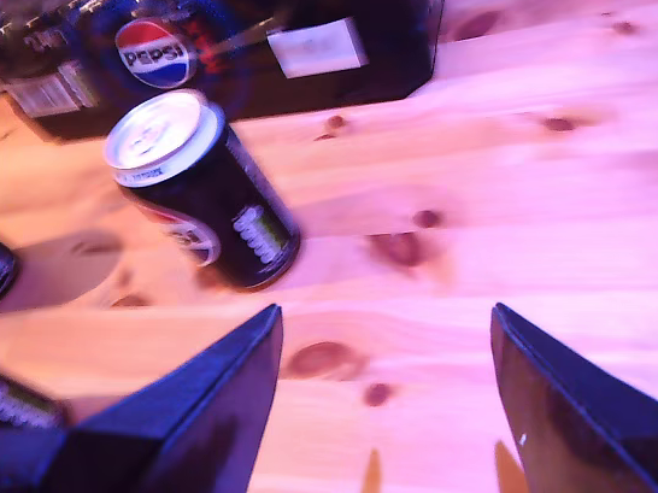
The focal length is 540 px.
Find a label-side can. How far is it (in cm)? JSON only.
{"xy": [178, 160], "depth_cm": 26.3}
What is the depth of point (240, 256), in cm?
31.0
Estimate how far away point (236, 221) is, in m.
0.295
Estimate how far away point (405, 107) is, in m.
0.405
